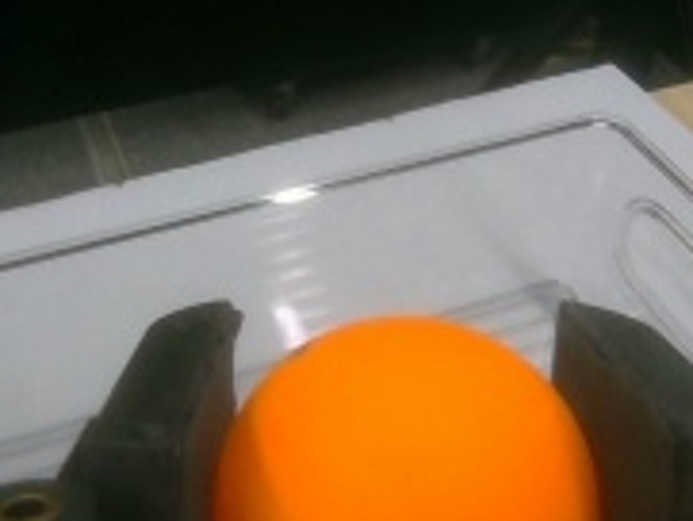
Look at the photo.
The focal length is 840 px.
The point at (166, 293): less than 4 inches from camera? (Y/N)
N
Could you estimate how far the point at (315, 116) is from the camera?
roughly 1547 millimetres
